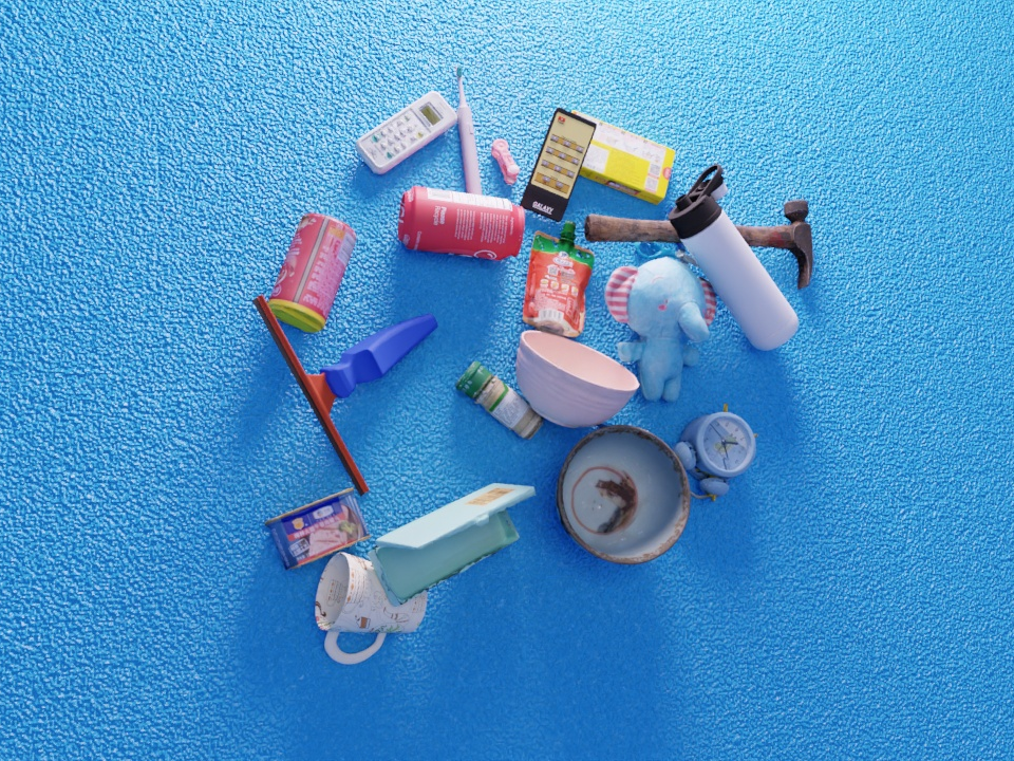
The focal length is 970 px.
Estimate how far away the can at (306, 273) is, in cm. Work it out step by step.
Edge pixels: (333, 218), (291, 325)
Actual size parallel to the image plane ≈ 13.1 cm
Size in the image = √((333 - 291)² + (325 - 218)²) = 115 px
Distance from the camera = focal length · actual size / size in the image = 970 · 13.1 / 115 = 110.5 cm
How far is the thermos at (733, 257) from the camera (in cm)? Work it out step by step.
Edge pixels: (693, 184), (776, 348)
Actual size parallel to the image plane ≈ 23.5 cm
Size in the image = √((776 - 693)² + (348 - 184)²) = 184 px
Distance from the camera = focal length · actual size / size in the image = 970 · 23.5 / 184 = 123.9 cm
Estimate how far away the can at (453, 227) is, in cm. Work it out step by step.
Edge pixels: (398, 215), (523, 233)
Actual size parallel to the image plane ≈ 15.2 cm
Size in the image = √((523 - 398)² + (233 - 215)²) = 126 px
Distance from the camera = focal length · actual size / size in the image = 970 · 15.2 / 126 = 117.0 cm
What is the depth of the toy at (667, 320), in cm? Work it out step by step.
Edge pixels: (666, 255), (666, 402)
Actual size parallel to the image plane ≈ 18.2 cm
Size in the image = 402 - 255 = 147 px
Distance from the camera = focal length · actual size / size in the image = 970 · 18.2 / 147 = 120.1 cm
